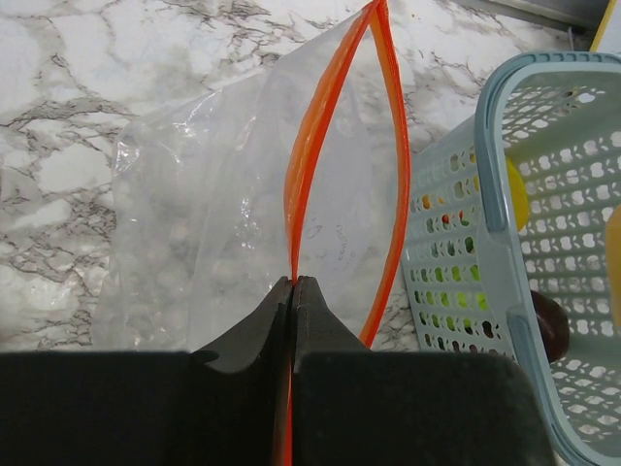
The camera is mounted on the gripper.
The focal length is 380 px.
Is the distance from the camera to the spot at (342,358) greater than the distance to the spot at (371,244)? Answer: no
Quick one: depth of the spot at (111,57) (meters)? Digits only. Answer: 0.332
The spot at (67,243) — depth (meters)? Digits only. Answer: 0.303
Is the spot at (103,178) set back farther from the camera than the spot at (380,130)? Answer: no
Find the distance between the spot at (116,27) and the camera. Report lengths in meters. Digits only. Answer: 0.337
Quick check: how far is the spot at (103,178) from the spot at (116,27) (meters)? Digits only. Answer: 0.139
